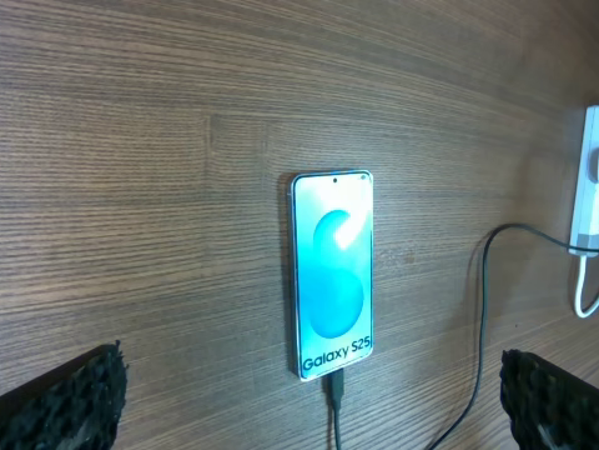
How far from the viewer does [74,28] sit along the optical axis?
7.54 inches

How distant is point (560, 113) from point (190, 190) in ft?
1.539

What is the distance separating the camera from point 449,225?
1.219 feet

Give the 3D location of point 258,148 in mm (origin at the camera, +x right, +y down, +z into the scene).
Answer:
(-25, -47, 251)

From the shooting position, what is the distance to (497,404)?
0.472 meters

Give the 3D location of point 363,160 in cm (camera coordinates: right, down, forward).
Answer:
(4.8, -4.8, 30.1)

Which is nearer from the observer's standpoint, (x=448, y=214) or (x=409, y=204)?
(x=409, y=204)

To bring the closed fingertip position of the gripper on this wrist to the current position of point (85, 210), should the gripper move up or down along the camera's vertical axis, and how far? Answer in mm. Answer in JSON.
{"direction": "up", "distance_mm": 41}

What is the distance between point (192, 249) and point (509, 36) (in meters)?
0.374

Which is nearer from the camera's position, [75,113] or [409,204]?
[75,113]

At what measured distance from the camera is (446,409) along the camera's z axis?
1.338 ft

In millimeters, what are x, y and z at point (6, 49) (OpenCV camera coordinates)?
(-125, -75, 179)

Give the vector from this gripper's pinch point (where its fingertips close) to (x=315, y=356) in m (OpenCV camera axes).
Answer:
(0.007, 0.059, 0.192)

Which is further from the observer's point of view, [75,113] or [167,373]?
[167,373]

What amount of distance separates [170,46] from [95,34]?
0.035 m

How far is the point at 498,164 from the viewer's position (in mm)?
409

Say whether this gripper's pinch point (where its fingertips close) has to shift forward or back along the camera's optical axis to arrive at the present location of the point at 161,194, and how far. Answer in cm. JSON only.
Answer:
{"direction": "forward", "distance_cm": 12.7}

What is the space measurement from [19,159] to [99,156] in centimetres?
3.2

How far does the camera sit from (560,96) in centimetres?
47.1

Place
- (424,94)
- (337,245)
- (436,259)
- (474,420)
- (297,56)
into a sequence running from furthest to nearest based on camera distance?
(474,420), (436,259), (424,94), (337,245), (297,56)

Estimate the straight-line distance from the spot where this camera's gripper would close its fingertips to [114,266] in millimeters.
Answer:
154

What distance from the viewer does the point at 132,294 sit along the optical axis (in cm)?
21.9

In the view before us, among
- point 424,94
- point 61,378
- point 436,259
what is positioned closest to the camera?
point 61,378

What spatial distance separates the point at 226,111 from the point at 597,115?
51.9 centimetres

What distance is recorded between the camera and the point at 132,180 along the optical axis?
0.213 meters

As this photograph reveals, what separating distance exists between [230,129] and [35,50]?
0.317ft

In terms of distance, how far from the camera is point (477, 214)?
15.63 inches
